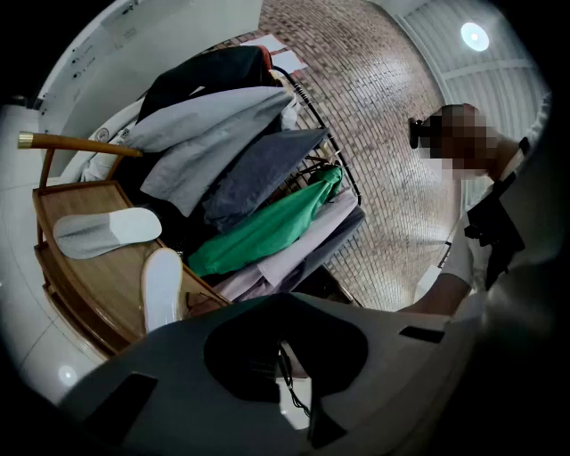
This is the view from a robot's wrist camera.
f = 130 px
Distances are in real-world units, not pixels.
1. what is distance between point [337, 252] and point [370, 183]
roughly 67.7 cm
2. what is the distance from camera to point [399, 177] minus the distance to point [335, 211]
roughly 57.1 cm
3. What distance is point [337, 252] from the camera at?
roughly 113.6 cm
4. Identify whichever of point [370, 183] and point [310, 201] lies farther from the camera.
point [370, 183]
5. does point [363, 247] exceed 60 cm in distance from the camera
yes
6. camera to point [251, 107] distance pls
roughly 34.7 cm
